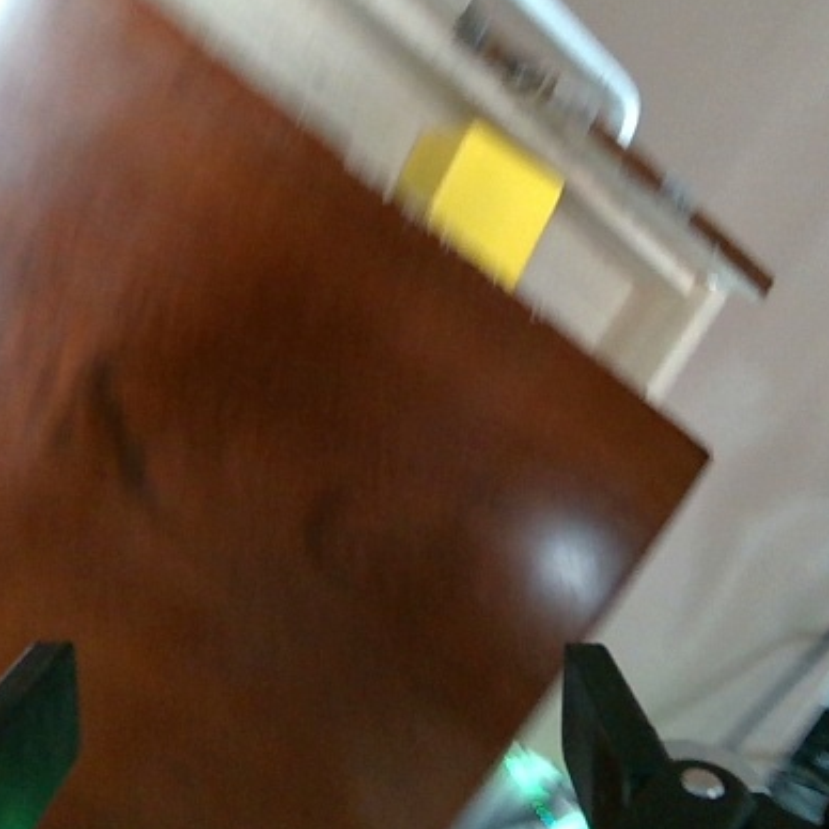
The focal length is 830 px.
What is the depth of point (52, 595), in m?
0.262
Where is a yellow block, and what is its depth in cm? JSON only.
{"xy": [481, 191], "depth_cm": 33.6}
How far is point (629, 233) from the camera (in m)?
0.405
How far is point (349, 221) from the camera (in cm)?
26.8
